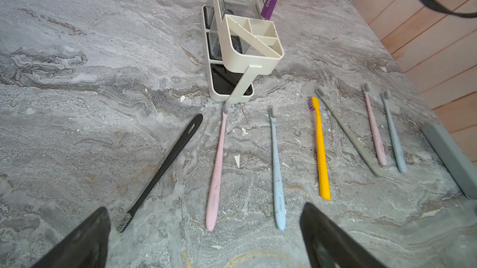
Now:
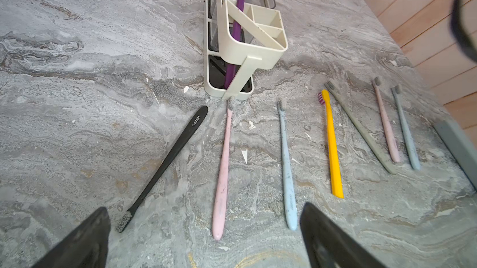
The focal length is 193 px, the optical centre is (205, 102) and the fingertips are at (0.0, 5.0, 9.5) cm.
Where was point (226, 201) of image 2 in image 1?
[219, 201]
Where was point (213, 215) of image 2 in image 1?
[206, 216]
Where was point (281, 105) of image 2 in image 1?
[272, 112]
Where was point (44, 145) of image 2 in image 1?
[52, 152]
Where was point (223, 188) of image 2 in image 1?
[217, 186]
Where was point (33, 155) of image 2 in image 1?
[42, 162]
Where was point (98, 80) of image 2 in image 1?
[101, 91]
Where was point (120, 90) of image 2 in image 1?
[121, 100]
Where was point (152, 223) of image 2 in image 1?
[150, 224]
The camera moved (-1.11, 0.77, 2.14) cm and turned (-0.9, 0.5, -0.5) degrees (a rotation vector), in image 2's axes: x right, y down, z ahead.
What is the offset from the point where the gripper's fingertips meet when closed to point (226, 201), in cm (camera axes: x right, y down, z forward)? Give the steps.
Same point in image 1: (219, 201)
Lens distortion: small, but non-square pixels can throw off triangulation
Estimated depth ≈ 24.1 cm
Right of the camera ≈ 2.6 cm
Down from the camera ≈ 11.5 cm
Offset = (right, down, depth) - fingertips = (2.6, 11.5, 24.1) - (0.0, 5.0, 9.5) = (2.6, 6.5, 14.6) cm
Between the fingers? no
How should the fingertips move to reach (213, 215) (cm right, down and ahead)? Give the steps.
Same point in image 1: (206, 216)
Lens distortion: small, but non-square pixels can throw off triangulation
Estimated depth ≈ 23.3 cm
Right of the camera ≈ 1.0 cm
Down from the camera ≈ 12.7 cm
Offset = (right, down, depth) - fingertips = (1.0, 12.7, 23.3) - (0.0, 5.0, 9.5) = (1.0, 7.7, 13.8) cm
Between the fingers? no
